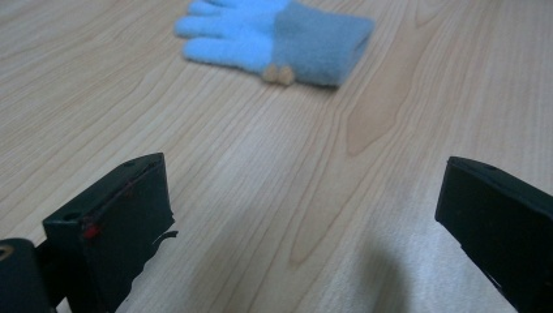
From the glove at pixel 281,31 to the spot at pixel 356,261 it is 13.6 cm.
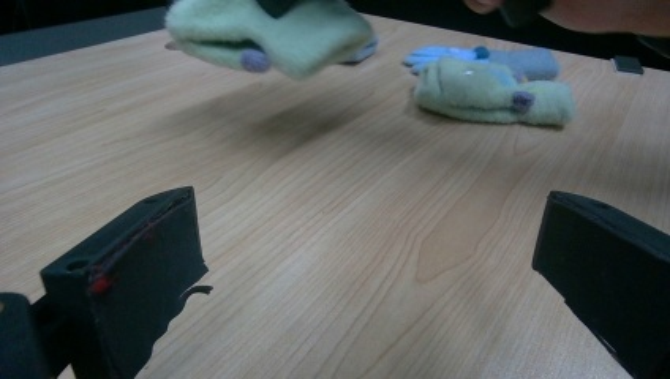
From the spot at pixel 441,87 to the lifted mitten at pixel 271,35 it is 13.3 cm.
